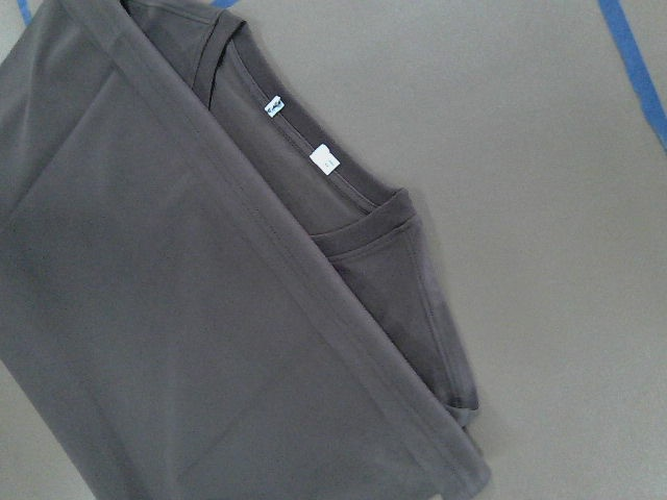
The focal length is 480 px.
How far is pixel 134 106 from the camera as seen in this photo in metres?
0.373

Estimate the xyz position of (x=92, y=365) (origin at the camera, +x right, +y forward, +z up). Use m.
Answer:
(-0.200, 0.397, -0.096)

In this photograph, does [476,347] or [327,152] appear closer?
[476,347]

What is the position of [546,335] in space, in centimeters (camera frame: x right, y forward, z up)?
(12.8, 29.0, -5.3)

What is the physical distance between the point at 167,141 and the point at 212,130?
0.040 meters

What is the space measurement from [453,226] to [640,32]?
14.8cm

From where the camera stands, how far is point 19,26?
0.412 m

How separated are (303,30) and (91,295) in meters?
0.267

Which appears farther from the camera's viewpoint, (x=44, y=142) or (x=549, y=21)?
(x=44, y=142)

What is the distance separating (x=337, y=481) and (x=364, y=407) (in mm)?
57

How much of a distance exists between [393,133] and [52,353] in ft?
1.114

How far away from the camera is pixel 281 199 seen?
13.32 inches

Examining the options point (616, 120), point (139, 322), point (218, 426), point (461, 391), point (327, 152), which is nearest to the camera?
point (616, 120)

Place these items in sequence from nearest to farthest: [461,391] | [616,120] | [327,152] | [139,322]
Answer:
[616,120] → [461,391] → [327,152] → [139,322]

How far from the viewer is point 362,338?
1.050 ft

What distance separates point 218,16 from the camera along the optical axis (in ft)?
1.136

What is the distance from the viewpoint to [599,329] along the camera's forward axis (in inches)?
11.06

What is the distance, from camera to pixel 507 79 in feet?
0.953

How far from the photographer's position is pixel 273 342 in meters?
0.342

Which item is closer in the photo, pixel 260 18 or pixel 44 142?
pixel 260 18

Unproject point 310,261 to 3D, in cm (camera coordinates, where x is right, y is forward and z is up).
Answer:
(-1.7, 32.9, -0.9)

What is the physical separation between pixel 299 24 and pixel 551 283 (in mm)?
237

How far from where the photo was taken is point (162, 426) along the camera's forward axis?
0.376m
